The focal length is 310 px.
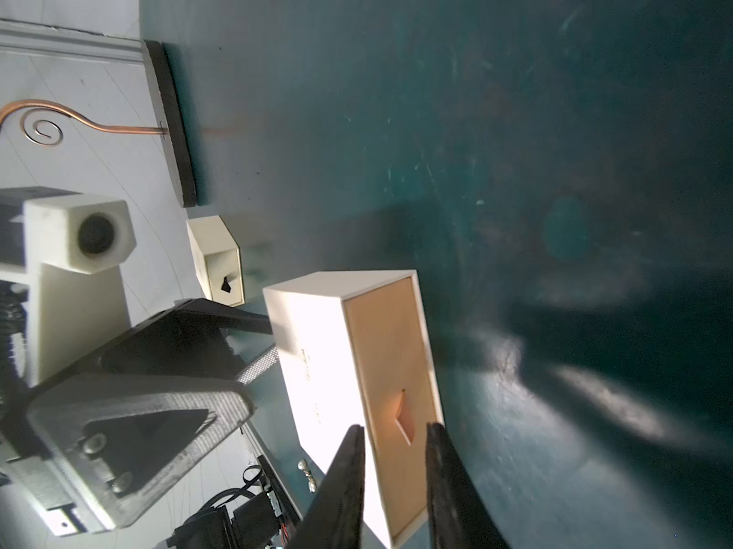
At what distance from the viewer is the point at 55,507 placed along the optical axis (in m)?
0.150

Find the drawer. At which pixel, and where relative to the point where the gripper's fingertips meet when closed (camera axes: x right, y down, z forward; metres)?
[387,351], offset (0.002, -0.024, 0.016)

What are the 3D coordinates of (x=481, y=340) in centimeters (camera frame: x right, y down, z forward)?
(4.0, 2.1, 10.5)

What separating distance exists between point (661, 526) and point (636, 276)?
0.194ft

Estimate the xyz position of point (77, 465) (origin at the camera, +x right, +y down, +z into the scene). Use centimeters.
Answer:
(-12.0, 7.4, 13.7)

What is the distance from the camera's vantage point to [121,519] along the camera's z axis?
5.99 inches

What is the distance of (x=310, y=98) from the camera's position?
0.163 m

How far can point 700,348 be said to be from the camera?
2.36 inches

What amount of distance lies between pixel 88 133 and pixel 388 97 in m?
0.739

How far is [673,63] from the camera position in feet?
0.180

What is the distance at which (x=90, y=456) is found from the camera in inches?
5.36

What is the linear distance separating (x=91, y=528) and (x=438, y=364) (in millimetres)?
178

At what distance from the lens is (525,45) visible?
7.5 cm

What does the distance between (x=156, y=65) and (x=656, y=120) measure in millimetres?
571

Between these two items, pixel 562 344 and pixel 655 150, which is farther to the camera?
pixel 562 344

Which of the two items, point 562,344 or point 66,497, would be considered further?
point 66,497

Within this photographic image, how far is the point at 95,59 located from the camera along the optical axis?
60.0 cm
